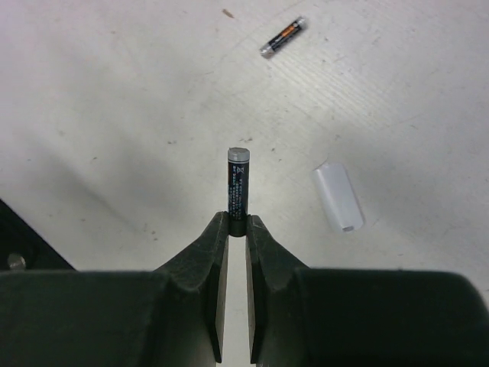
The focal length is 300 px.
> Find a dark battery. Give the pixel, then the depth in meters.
(x=237, y=187), 0.135m
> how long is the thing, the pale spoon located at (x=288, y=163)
No pale spoon in view, so I can't say.
